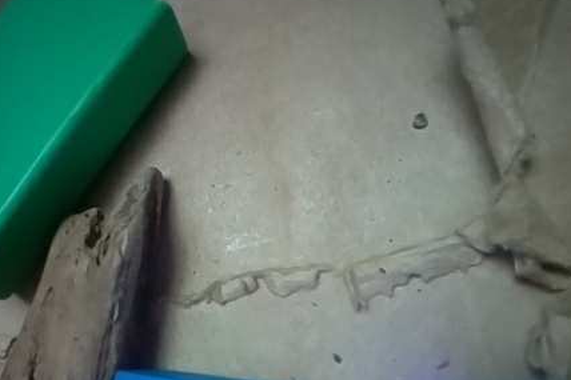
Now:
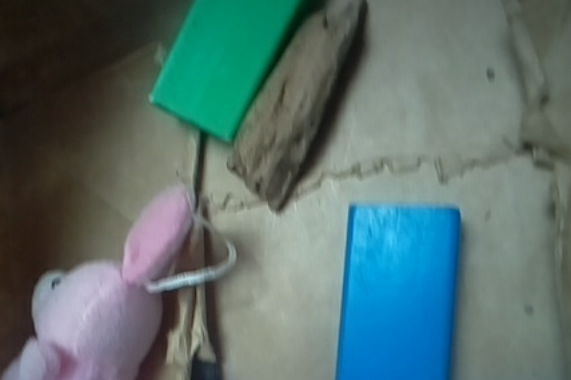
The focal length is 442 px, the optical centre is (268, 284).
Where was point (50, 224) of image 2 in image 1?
out of view
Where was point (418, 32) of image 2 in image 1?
[304, 60]
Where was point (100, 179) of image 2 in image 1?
out of view
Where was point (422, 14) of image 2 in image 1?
[309, 31]
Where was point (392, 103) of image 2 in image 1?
[269, 175]
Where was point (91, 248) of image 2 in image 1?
out of view
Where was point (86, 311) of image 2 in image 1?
out of view
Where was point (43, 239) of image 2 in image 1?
out of view
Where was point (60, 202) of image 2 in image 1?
out of view
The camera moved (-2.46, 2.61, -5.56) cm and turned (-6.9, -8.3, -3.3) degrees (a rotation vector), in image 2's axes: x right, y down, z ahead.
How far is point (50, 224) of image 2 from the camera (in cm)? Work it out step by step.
Match in image 1: out of view, so can't triangulate
Depth ≈ 17.1 cm
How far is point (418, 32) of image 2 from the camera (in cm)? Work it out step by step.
Match in image 1: (304, 60)
Lens distortion: too large to triangulate
Depth ≈ 12.7 cm
